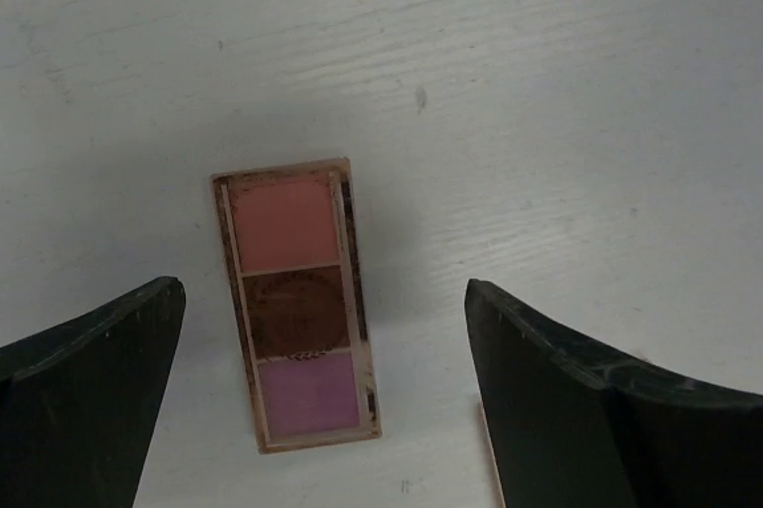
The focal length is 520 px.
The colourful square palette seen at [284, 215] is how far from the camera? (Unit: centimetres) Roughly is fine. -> Roughly 18cm.
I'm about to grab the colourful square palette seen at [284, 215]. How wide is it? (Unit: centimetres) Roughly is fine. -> Roughly 5cm.
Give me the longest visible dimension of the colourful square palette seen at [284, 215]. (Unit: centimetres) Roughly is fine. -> Roughly 11cm.
